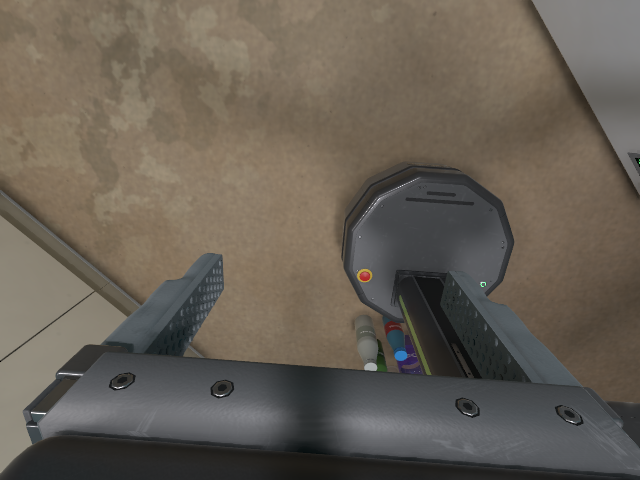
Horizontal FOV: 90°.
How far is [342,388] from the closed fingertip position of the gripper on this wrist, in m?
0.095

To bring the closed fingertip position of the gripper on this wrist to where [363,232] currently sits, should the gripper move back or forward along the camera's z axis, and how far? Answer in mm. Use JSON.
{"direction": "forward", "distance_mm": 801}

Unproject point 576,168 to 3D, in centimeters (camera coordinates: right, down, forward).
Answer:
(89.9, -25.0, 112.6)

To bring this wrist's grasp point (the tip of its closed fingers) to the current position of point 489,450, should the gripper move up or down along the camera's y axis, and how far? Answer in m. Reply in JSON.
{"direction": "down", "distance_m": 0.018}

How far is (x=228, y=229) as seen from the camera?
4.117ft

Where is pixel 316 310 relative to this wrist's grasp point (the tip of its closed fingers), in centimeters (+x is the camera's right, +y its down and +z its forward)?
(-2.2, 28.2, 121.3)

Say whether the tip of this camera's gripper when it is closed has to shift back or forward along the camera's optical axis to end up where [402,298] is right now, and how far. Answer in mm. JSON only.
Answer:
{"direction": "forward", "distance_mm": 784}

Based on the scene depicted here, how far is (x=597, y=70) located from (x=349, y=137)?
711 millimetres

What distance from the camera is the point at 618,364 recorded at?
4.664 feet

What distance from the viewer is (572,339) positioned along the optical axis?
138.3cm

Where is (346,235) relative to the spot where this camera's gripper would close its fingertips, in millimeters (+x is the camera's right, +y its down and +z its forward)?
(75, -34, 828)

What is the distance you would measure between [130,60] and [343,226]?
2.928ft

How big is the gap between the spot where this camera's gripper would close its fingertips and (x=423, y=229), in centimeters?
84.8

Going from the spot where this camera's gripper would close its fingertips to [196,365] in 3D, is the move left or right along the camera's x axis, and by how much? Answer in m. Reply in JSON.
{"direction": "left", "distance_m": 0.034}

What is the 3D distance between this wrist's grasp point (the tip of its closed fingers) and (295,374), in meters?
0.093

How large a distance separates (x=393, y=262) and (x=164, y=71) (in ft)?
3.188

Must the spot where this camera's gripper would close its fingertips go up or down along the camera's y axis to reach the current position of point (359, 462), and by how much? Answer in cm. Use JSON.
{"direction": "down", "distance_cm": 1.7}

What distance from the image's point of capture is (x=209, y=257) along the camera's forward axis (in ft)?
0.501

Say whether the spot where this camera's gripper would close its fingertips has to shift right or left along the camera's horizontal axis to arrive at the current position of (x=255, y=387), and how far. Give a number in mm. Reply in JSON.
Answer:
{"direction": "left", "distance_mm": 20}

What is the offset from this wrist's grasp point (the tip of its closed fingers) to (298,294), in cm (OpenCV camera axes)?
(-9.7, 20.9, 118.7)
